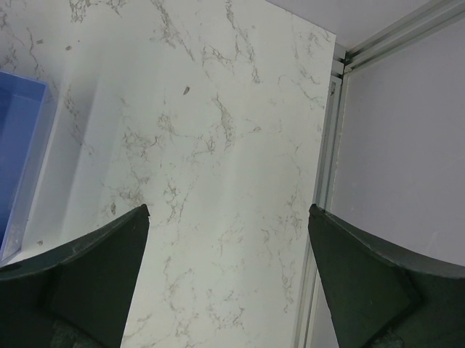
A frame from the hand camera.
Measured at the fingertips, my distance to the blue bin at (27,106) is 0.283 metres.
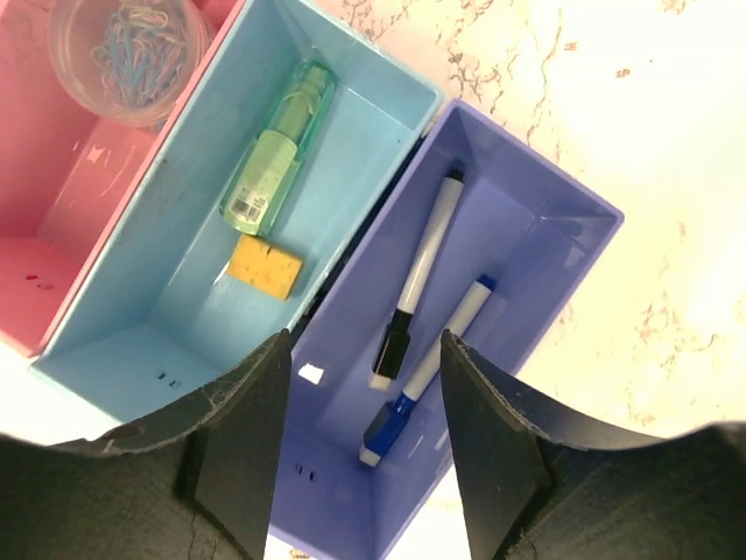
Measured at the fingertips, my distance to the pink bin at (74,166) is 0.189 metres.
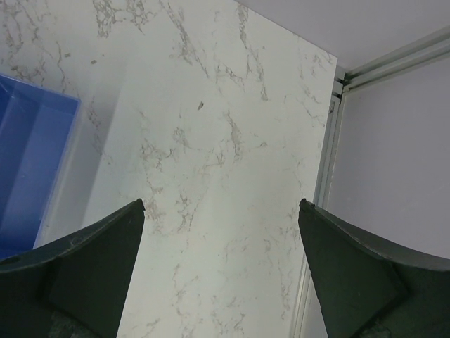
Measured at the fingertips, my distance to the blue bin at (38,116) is 0.266 metres.
